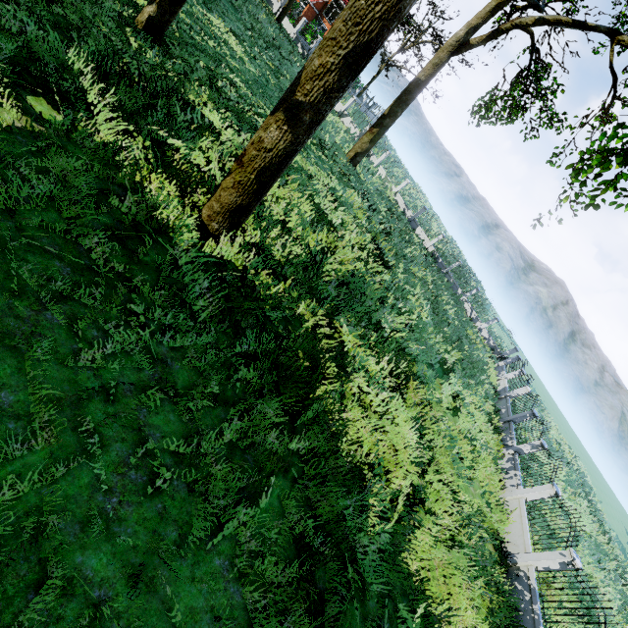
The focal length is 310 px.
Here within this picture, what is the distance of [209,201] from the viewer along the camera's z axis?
746cm

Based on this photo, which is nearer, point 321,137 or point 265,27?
point 321,137

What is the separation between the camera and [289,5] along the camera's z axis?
97.6ft

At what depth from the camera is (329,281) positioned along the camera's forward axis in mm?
10812

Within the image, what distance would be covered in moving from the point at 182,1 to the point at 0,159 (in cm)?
926

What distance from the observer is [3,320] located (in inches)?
160

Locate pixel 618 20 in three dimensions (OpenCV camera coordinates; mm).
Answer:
(28078, -27084, 28938)

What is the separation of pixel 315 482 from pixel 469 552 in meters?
6.39

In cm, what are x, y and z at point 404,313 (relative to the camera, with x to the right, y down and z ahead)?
(453, -2, 1567)

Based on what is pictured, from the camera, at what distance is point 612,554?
24641mm

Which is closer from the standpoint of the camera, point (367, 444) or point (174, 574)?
point (174, 574)

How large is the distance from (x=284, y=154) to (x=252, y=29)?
2348 cm

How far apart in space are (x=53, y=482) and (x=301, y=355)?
214 inches

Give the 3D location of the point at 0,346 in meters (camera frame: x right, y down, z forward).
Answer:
(-3.91, 0.41, 3.91)

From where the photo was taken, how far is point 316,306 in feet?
32.0

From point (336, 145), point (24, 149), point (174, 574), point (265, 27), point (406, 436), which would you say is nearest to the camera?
point (174, 574)

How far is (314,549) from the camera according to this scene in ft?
18.6

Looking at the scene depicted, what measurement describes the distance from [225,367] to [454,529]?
8073mm

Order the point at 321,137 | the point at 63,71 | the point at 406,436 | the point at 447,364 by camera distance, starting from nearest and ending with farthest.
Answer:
the point at 63,71 → the point at 406,436 → the point at 447,364 → the point at 321,137

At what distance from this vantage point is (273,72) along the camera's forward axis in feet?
68.1

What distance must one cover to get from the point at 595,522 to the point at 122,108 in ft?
124

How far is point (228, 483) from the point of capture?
5.04 meters
